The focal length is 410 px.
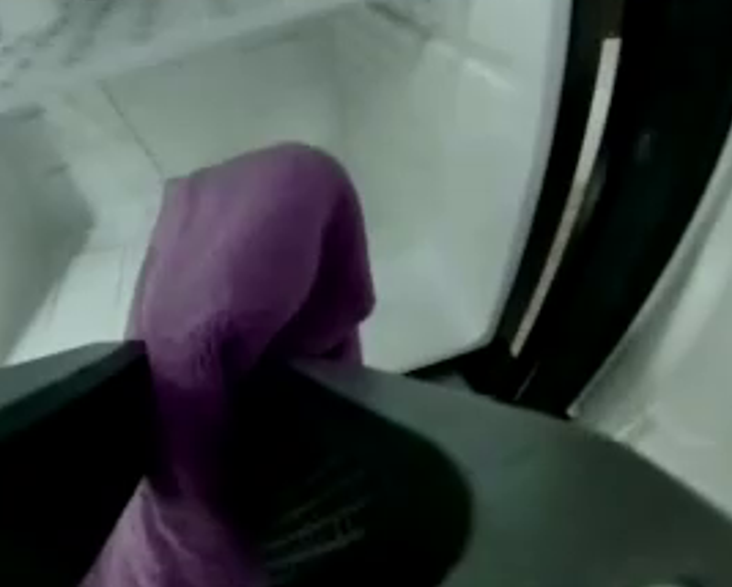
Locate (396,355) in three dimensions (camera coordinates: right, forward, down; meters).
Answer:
(0.018, 0.271, 0.036)

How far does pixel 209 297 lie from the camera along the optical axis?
9.0 cm

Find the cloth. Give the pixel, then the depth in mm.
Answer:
(245, 311), 92 mm

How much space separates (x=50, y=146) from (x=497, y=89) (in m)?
0.349

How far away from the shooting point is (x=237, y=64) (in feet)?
0.929

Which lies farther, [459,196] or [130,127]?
[130,127]

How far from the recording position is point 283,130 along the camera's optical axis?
343mm

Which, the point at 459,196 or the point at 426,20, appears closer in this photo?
the point at 426,20

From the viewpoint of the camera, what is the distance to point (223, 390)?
9.4 cm

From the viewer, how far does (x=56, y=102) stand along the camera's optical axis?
248 millimetres

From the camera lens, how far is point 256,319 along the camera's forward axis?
95 millimetres

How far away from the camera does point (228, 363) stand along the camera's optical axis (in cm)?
9.3

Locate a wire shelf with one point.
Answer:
(135,50)

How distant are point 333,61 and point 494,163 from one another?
0.656 feet

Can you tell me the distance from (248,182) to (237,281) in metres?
0.026

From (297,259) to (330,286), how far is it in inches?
0.63

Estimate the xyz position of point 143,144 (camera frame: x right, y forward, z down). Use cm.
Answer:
(-18.8, 30.9, -12.3)

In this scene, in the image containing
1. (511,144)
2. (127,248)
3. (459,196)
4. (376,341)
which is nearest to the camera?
(511,144)

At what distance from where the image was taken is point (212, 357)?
0.091 meters
